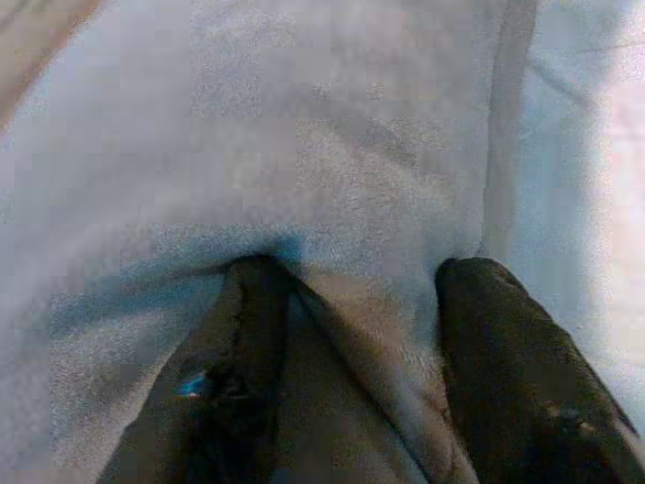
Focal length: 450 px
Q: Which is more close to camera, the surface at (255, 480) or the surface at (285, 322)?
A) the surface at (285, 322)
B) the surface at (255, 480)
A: B
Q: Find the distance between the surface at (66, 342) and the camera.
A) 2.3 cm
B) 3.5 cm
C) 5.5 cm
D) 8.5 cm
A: D
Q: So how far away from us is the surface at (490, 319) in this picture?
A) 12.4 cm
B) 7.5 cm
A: B
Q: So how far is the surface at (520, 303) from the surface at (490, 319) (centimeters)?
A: 0.6 cm.
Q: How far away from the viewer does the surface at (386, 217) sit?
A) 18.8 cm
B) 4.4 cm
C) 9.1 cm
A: C
